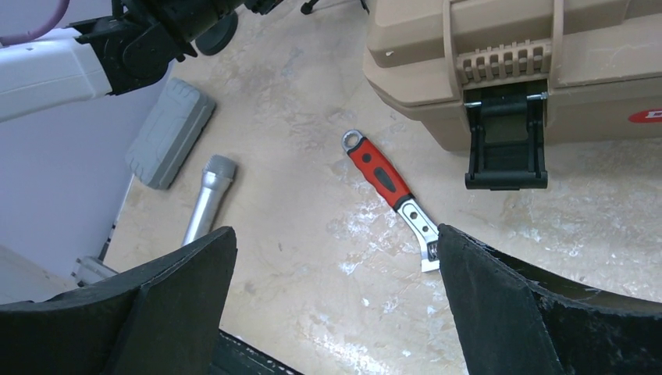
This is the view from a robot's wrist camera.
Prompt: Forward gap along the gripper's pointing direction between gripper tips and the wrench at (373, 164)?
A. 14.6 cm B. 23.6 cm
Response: B. 23.6 cm

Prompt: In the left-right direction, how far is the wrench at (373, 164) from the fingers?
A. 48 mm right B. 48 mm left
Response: A. 48 mm right

